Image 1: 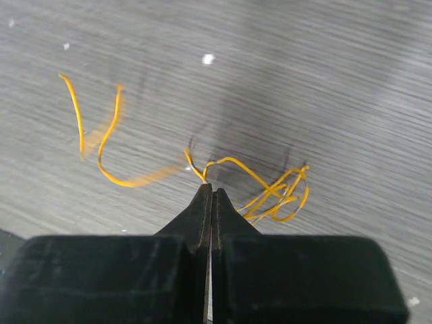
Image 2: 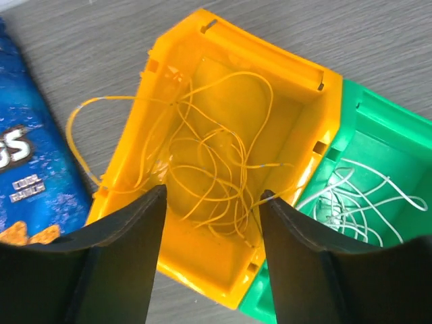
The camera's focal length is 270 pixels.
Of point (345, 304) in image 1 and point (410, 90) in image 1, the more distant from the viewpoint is point (410, 90) in image 1.
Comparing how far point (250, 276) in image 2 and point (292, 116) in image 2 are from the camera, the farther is point (292, 116) in image 2.
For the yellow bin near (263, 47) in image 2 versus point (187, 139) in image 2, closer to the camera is the yellow bin near (263, 47) in image 2.
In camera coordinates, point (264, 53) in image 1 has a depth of 4.8 in.
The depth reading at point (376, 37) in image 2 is 8.6 in.
